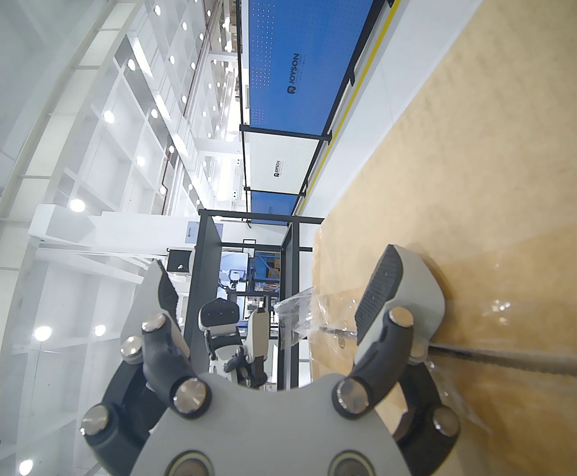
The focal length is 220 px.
camera depth of the surface at (x=281, y=15): 1.58 m
camera depth of the surface at (x=520, y=134): 0.06 m
camera depth of the surface at (x=387, y=66): 1.56 m
